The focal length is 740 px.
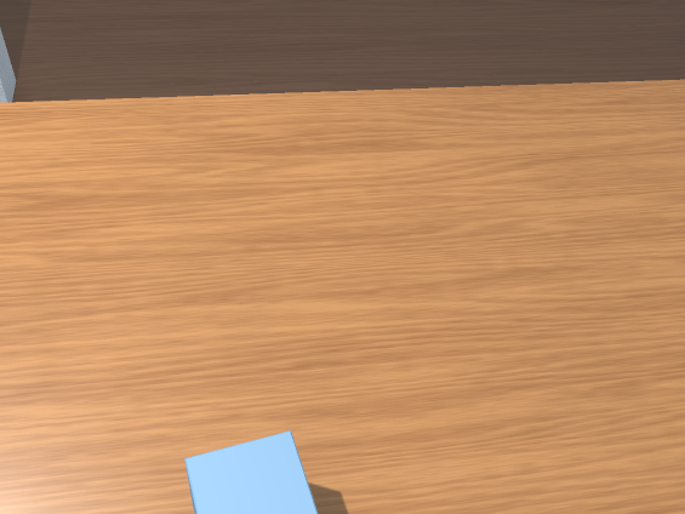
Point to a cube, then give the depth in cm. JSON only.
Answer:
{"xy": [255, 501], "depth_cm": 17.6}

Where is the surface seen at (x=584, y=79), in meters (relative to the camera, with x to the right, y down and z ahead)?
(0.556, -0.407, 1.699)

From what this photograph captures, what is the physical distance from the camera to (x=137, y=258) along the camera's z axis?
25.9cm

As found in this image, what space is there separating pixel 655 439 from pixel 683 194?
122 mm

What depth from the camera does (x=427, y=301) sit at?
25.7cm

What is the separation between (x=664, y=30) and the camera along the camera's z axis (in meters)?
1.87

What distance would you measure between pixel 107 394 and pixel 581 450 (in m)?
0.14

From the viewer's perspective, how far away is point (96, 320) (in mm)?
240

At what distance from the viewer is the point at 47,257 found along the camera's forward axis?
0.839ft

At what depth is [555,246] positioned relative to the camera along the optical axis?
280mm

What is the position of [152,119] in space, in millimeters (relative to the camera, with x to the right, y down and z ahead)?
(-80, -58, 310)

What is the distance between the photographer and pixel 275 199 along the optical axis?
0.933 feet

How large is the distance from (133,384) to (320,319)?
0.209 feet

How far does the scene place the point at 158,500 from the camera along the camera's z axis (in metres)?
0.20

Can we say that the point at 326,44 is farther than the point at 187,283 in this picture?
Yes

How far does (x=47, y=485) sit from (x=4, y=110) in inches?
6.75
